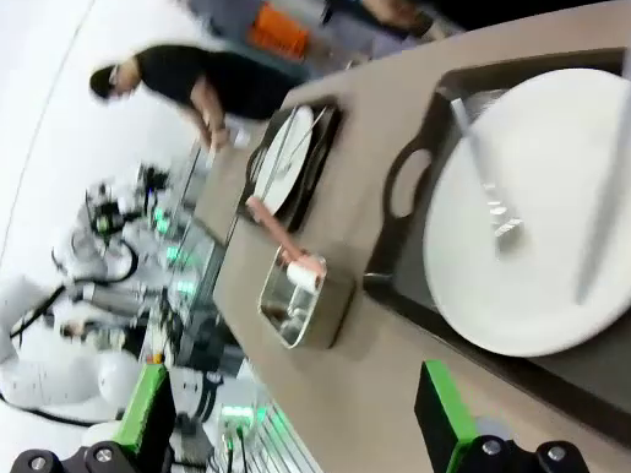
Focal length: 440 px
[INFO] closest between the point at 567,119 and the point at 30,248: point at 567,119
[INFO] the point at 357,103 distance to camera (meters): 0.76
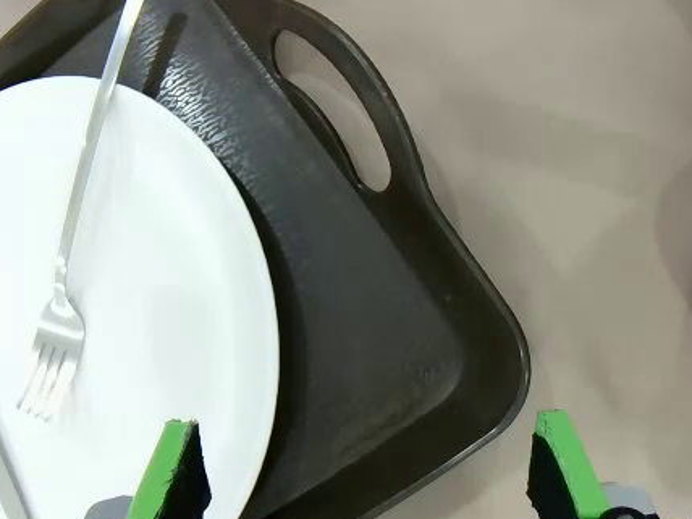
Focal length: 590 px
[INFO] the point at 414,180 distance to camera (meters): 0.22
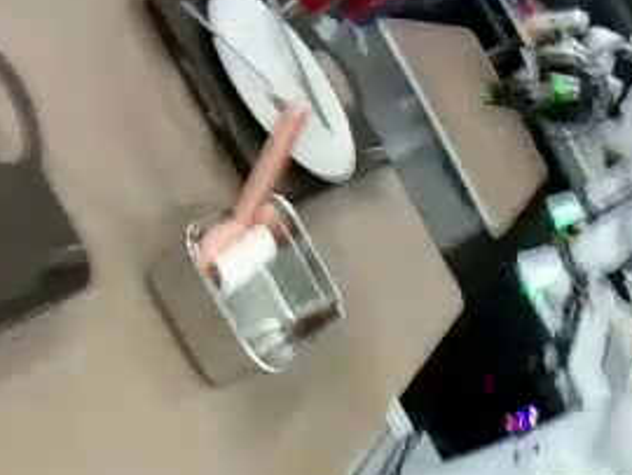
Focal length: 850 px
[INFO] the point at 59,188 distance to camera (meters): 0.59
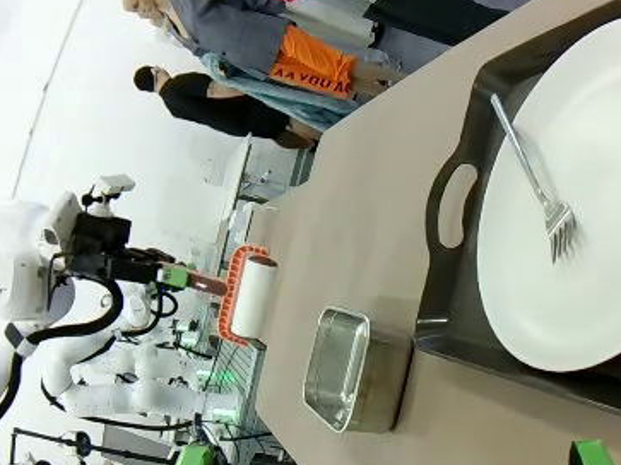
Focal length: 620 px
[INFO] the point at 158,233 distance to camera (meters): 4.76
